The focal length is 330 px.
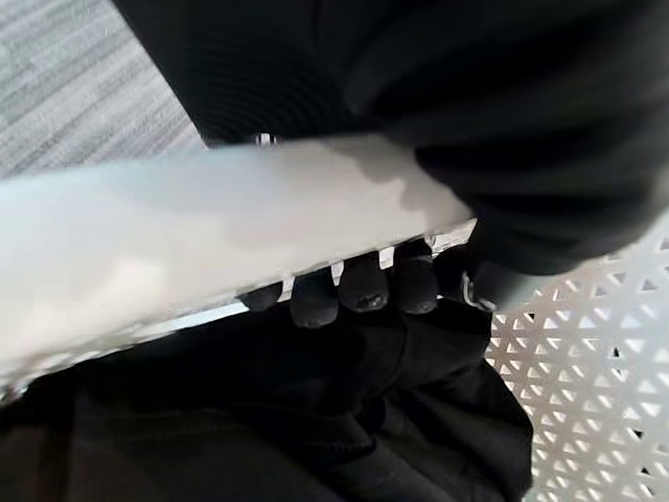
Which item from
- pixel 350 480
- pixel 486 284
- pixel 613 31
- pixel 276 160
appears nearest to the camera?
pixel 613 31

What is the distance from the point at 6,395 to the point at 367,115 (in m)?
0.185

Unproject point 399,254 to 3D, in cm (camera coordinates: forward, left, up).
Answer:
(13.8, -2.4, 0.6)

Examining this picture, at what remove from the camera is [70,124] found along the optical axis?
0.581 meters

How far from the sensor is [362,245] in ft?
0.262

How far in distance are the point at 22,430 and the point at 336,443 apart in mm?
131

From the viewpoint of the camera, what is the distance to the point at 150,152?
66.5 cm

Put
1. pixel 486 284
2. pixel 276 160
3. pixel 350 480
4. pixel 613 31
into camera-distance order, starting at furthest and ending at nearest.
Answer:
1. pixel 350 480
2. pixel 486 284
3. pixel 276 160
4. pixel 613 31

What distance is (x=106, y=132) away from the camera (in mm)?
615

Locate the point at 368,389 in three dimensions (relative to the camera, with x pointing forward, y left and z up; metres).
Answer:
(0.158, -0.013, -0.058)

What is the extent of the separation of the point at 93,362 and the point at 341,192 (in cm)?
16.0

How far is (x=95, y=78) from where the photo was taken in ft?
2.039

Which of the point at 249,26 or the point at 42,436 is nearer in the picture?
the point at 249,26

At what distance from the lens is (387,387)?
177 millimetres

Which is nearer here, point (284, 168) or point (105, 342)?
point (284, 168)

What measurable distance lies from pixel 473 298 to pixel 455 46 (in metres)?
0.076

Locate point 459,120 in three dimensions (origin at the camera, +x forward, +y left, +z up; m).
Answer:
(0.055, -0.020, 0.025)

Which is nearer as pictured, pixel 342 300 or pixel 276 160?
pixel 276 160

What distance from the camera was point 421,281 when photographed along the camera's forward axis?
0.394ft

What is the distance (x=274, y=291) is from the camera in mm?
105

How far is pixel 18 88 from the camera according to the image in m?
0.541

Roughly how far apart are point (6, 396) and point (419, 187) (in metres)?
0.187

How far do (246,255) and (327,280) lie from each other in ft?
0.179
